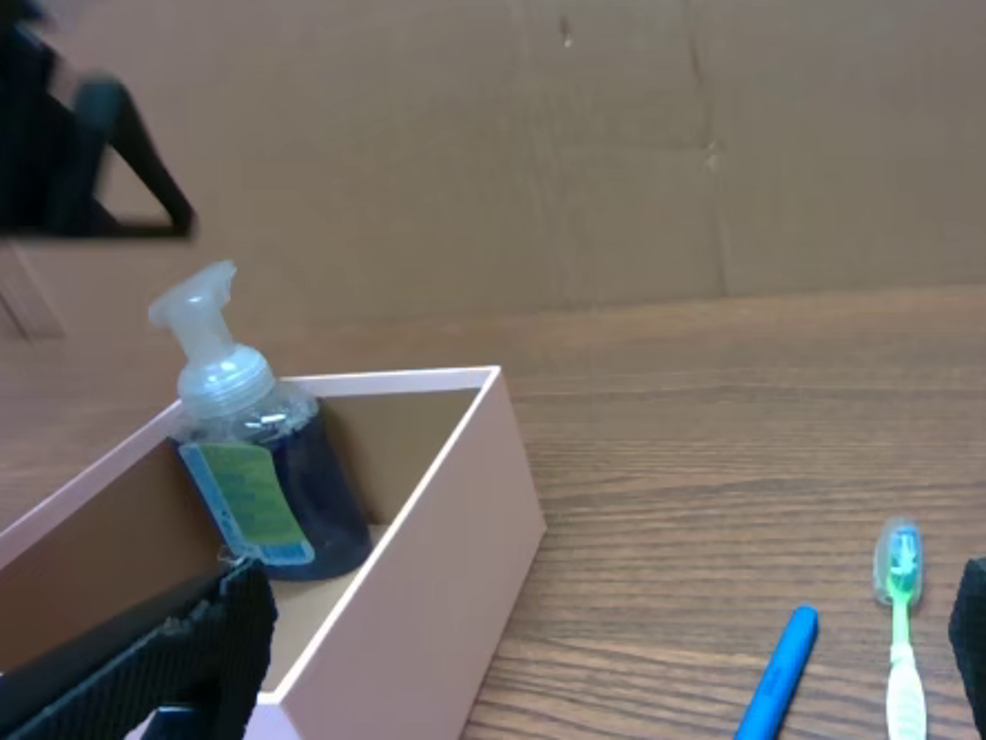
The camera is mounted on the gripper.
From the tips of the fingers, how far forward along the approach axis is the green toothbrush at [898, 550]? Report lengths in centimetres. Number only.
17.5
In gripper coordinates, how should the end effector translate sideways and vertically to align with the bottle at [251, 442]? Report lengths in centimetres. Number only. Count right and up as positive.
(-17.4, -12.1)
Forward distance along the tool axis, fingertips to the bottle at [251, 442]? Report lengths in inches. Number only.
8.9
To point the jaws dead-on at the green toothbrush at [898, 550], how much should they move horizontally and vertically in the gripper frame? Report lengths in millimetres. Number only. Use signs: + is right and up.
(+128, -143)
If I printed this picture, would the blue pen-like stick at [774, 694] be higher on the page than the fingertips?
no
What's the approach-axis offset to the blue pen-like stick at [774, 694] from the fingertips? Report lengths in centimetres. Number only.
11.8
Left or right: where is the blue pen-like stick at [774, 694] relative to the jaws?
right
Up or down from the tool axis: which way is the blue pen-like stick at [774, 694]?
down
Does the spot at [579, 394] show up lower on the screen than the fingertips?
no
